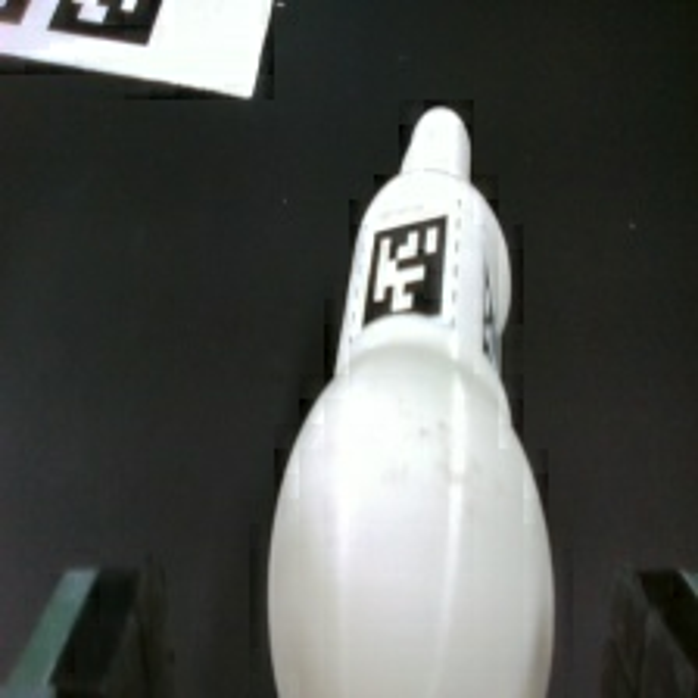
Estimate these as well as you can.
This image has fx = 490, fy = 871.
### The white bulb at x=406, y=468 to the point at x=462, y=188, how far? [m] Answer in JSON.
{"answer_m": 0.058}

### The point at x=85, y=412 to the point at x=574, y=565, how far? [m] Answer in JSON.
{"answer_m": 0.152}

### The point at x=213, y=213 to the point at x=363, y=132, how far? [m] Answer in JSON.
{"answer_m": 0.060}

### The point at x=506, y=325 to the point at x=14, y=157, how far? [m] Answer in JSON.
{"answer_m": 0.192}

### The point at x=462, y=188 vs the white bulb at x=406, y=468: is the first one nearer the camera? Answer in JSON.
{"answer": false}

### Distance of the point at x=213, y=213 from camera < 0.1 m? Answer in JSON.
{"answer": false}

